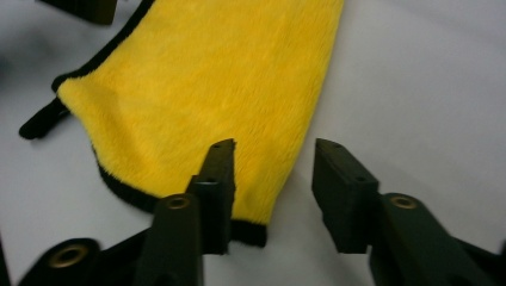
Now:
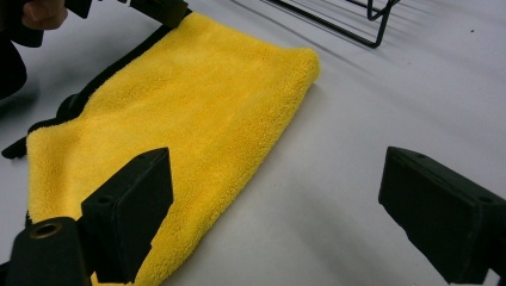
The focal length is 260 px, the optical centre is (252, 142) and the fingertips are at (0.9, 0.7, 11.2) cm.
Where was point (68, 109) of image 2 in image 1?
[92, 57]
